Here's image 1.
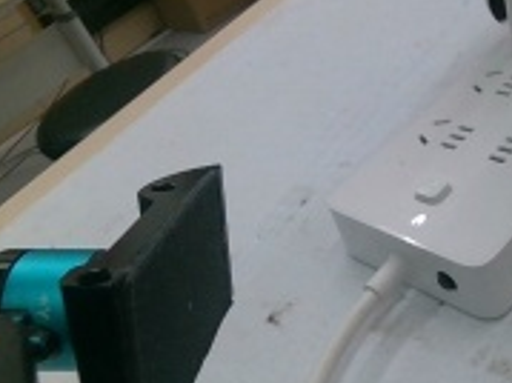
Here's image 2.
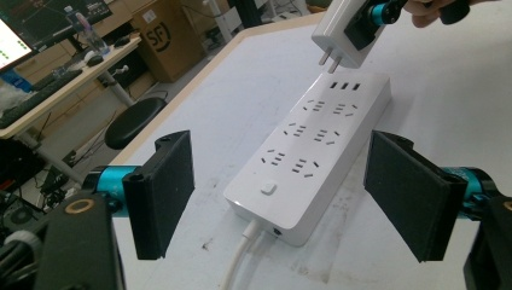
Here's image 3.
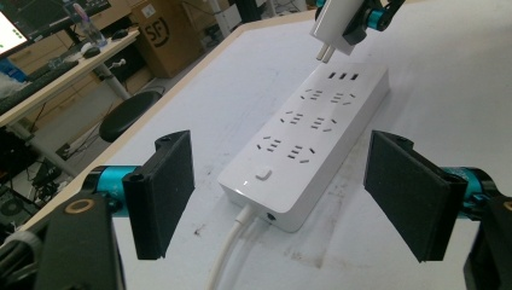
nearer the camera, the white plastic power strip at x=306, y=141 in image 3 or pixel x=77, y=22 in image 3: The white plastic power strip at x=306, y=141 in image 3.
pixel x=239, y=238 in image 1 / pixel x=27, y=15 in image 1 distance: 2106 mm.
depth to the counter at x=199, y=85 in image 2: 545 mm.
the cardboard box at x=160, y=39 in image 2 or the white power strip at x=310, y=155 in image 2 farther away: The cardboard box.
